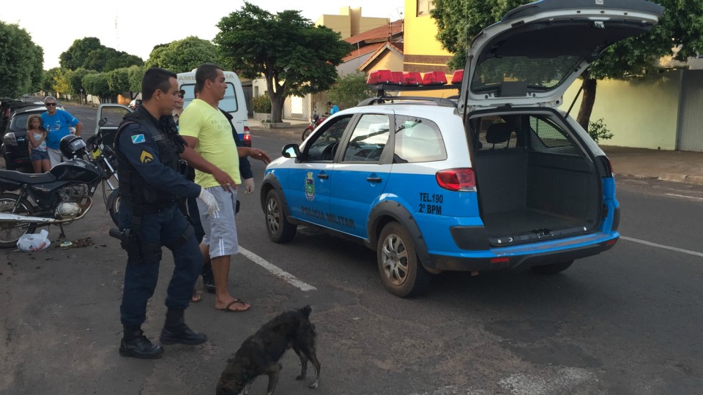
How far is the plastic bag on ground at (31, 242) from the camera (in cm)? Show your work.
Edges: (17, 247), (49, 239)
True size ≈ 37.8 cm
Size in pixels = sqrt((49 - 17)^2 + (247 - 239)^2) = 33 px
Focal length ≈ 610 px
Distance from the camera = focal length * true size / size in pixels = 610 * 37.8 / 33 = 698.7 cm
